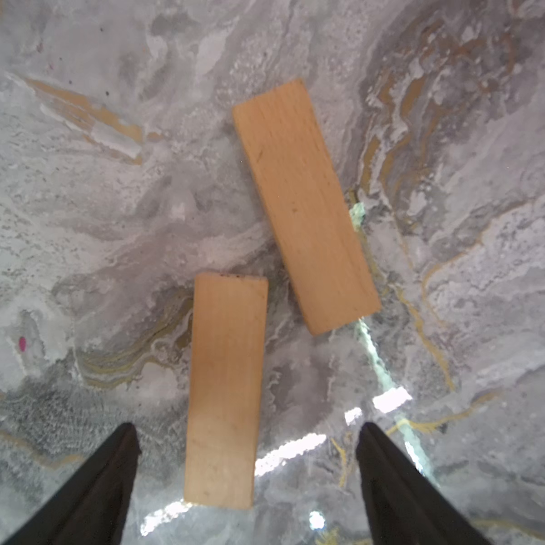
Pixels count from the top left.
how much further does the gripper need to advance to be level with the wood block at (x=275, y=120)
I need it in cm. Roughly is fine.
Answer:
Roughly 4 cm.
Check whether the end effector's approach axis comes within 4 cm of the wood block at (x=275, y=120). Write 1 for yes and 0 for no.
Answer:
0
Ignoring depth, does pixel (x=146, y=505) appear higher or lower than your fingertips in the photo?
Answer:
Lower.
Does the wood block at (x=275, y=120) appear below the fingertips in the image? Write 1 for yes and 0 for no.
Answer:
0.
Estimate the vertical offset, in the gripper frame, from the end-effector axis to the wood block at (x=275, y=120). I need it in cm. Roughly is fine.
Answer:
8 cm up.
